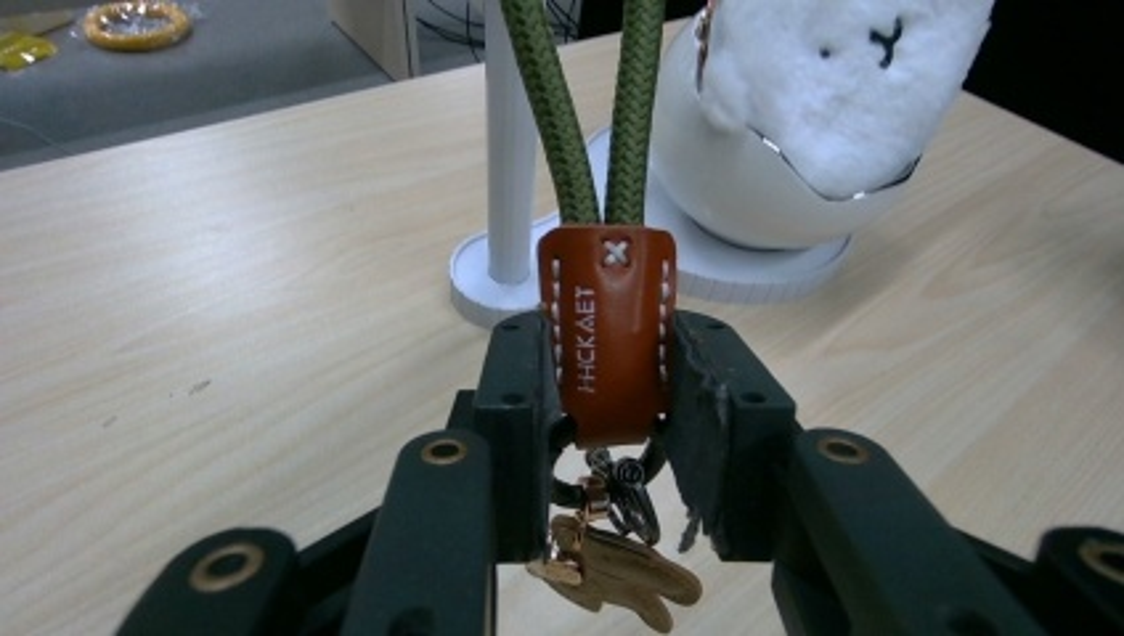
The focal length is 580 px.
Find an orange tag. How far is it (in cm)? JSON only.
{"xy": [605, 263], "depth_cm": 8.7}
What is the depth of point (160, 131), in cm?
136.5
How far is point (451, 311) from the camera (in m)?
0.28
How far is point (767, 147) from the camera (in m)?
0.24
